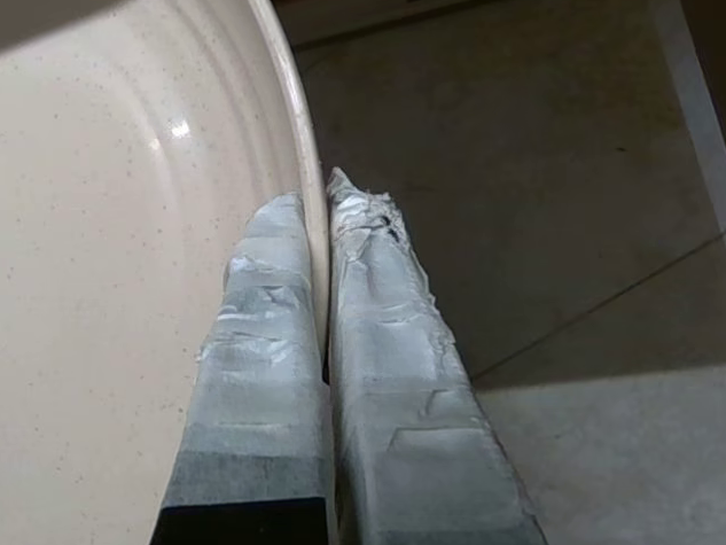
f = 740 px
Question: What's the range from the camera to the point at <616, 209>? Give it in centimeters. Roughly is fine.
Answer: 68 cm

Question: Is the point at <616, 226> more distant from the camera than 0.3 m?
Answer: Yep

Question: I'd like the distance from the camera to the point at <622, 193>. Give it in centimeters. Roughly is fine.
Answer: 68 cm

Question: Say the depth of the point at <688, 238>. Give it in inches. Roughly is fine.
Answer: 27 in

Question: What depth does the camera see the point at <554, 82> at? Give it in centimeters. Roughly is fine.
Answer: 68 cm

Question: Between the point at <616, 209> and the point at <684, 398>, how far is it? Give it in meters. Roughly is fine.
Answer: 0.17 m

